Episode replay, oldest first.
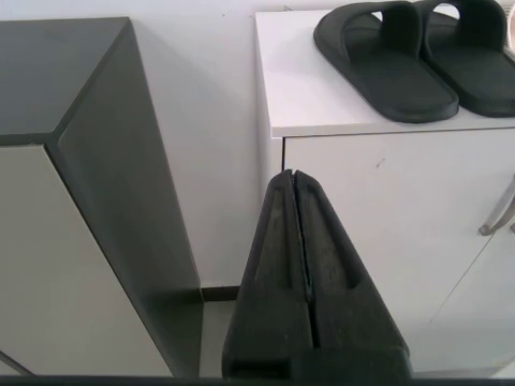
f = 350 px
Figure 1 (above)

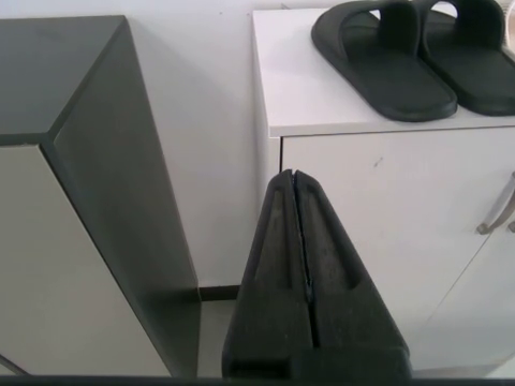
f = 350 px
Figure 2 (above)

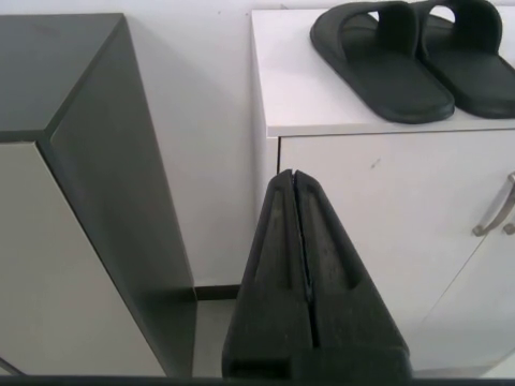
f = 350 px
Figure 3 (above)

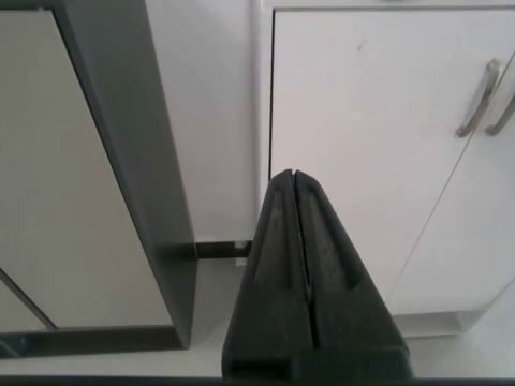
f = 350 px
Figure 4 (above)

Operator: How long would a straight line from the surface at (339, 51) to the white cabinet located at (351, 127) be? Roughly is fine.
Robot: 81 mm
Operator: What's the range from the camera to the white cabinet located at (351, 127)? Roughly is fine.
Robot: 350 mm
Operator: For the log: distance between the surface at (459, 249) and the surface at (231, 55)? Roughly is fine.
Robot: 452 mm
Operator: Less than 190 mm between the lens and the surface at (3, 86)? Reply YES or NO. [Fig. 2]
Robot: NO
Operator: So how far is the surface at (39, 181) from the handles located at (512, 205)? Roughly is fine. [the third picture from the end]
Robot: 387 mm
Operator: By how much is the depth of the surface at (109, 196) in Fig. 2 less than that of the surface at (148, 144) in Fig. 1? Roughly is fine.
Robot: 122 mm
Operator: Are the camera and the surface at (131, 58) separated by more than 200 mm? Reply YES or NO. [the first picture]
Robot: YES
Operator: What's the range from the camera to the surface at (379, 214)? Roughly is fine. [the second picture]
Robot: 309 mm
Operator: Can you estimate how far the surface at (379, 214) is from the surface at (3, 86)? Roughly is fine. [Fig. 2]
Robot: 336 mm
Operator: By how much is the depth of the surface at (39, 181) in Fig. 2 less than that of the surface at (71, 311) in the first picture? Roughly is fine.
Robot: 148 mm
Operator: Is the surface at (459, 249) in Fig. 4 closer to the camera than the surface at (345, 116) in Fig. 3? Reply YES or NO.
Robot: NO
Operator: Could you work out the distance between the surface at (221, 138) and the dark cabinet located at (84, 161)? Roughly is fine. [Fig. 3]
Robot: 260 mm
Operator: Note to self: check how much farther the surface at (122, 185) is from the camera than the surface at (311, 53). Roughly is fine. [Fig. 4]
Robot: 105 mm
